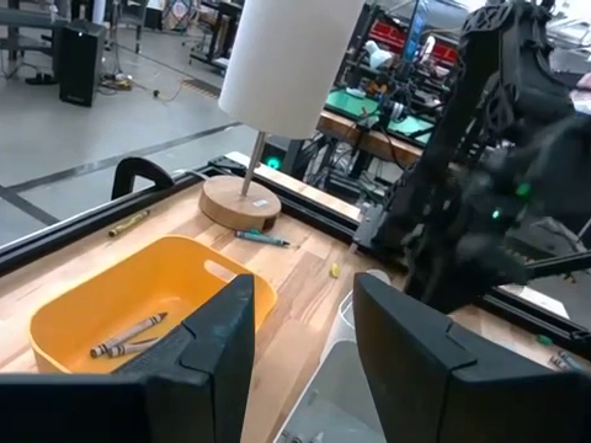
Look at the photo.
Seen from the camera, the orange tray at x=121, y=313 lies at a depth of 39.2 cm.
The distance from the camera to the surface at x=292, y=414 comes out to 37.4 cm.
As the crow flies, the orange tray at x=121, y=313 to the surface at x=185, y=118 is 361.8 cm.
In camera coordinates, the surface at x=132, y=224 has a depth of 55.1 cm.
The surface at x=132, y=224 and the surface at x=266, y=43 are 30.7 cm apart.
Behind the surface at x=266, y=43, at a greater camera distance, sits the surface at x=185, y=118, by 321.6 cm.
